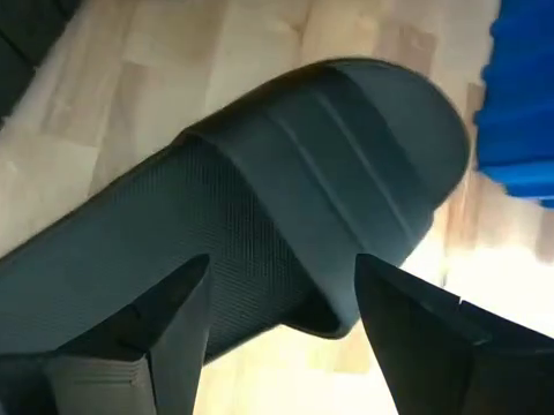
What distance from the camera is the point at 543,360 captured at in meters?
0.051

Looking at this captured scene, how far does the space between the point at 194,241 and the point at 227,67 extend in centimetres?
9.7

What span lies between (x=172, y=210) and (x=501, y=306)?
0.226 metres

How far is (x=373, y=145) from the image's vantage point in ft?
0.546

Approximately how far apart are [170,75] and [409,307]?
163 mm

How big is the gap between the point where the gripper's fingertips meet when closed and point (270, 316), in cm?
7.3

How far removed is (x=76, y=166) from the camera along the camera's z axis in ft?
0.570

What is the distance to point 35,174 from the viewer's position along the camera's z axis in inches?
6.60

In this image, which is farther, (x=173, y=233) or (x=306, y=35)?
(x=306, y=35)

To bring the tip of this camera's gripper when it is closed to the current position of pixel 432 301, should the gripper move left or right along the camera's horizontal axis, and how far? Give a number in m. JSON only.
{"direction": "right", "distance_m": 0.027}

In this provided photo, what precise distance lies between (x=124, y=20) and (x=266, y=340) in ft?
0.589

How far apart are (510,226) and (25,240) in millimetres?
288

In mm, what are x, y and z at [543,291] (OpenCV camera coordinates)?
(184, 58, 269)

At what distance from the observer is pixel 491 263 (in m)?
0.255

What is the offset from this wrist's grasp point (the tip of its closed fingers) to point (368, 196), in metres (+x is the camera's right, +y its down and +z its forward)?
(0.034, -0.022, 0.052)

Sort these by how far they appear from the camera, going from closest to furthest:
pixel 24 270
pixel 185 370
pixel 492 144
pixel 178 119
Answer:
pixel 185 370, pixel 24 270, pixel 178 119, pixel 492 144

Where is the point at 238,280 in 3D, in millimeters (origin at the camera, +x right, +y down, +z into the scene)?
(-18, 33, 169)

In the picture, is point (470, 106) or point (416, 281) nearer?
point (416, 281)

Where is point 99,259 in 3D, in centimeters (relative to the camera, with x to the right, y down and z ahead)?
(-7.5, 2.2, 15.5)

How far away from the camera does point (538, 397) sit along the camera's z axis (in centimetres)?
5.1

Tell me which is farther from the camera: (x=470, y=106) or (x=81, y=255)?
(x=470, y=106)

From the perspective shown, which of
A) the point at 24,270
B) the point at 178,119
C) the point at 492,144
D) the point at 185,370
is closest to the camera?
the point at 185,370

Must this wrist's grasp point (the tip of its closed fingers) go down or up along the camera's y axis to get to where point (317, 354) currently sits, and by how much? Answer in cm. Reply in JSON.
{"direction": "down", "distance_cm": 6.4}

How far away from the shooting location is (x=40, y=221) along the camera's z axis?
167 millimetres

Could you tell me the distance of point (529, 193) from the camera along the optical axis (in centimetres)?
24.5

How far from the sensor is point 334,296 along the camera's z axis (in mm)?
150

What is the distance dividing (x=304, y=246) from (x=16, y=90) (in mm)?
141
